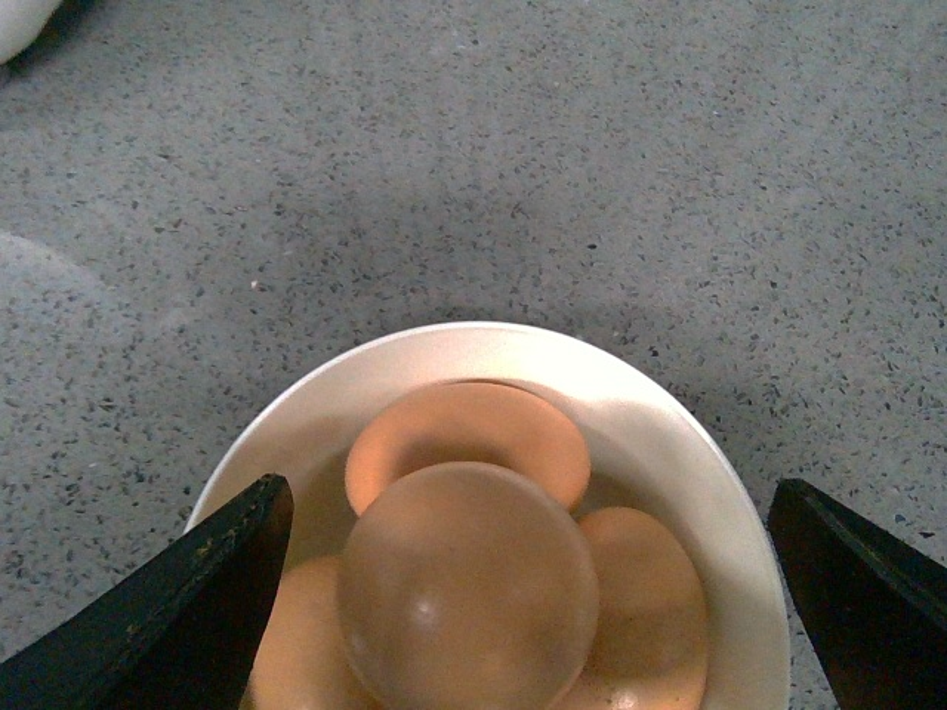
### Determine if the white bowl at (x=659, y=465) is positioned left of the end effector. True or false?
False.

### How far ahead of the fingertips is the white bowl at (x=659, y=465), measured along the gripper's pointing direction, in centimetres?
2.4 centimetres.

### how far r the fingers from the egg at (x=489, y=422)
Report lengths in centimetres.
2.7 centimetres.

